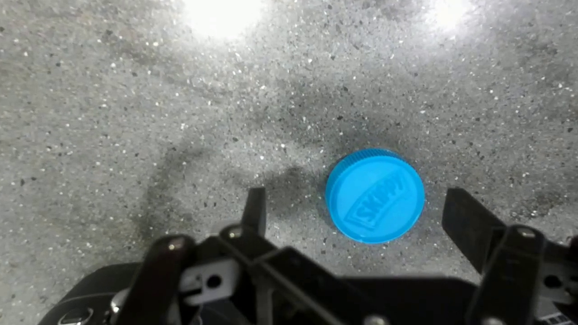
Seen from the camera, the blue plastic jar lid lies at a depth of 0.24 m.
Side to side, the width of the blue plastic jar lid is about 0.07 m.
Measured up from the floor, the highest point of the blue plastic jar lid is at 0.02 m.
